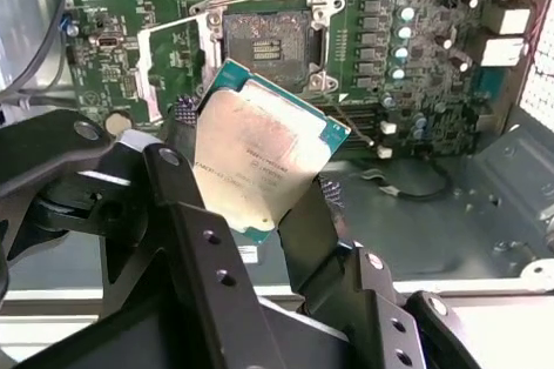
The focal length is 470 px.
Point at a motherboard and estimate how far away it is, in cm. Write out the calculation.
Pixel: (391, 22)
Edge pixels: (71, 38), (525, 38)
Span in the image = 525 - 71 = 454 px
Real span ≈ 29.7 cm
Depth = focal length * real span / span in the image = 470 * 29.7 / 454 = 30.7 cm
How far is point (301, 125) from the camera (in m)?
0.139
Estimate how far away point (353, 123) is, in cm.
35.1
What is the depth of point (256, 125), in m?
0.139
